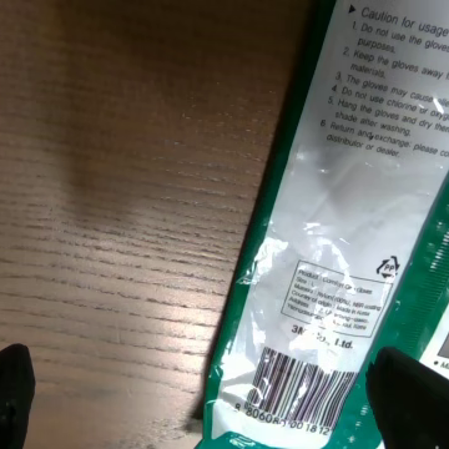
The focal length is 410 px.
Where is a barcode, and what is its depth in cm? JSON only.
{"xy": [299, 393], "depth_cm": 15.2}
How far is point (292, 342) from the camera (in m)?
0.147
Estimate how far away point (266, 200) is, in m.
0.137
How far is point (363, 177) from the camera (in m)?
0.127
